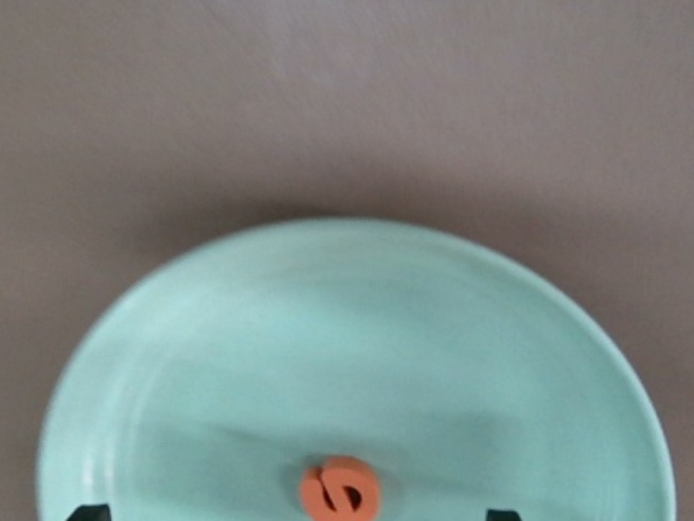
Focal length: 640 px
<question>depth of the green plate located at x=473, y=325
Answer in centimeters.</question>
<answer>19.6 cm</answer>
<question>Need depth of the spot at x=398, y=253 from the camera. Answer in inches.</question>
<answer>7.3 in</answer>
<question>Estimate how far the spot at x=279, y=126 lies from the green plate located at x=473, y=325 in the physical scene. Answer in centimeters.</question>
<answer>8.5 cm</answer>
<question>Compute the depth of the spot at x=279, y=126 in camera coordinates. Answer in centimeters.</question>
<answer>19.5 cm</answer>
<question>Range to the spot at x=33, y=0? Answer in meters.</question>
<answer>0.192 m</answer>
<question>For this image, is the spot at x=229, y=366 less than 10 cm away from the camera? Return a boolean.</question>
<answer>false</answer>
